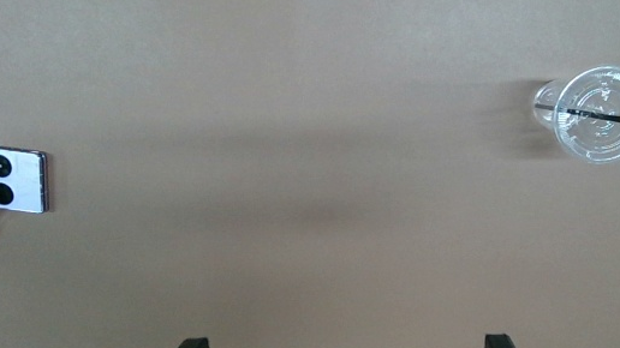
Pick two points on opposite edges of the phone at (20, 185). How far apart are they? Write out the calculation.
Real span ≈ 8.7 cm
Edges: (20, 149), (20, 210)
Apparent span = 210 - 149 = 61 px
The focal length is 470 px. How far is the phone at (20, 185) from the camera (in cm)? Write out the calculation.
Depth = focal length × real span / apparent span = 470 × 8.7 / 61 = 67.0 cm
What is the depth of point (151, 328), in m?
0.69
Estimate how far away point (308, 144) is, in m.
0.62
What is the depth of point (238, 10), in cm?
58.6
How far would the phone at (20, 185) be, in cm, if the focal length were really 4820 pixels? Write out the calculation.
Depth = focal length × real span / apparent span = 4820 × 8.7 / 61 = 687.4 cm
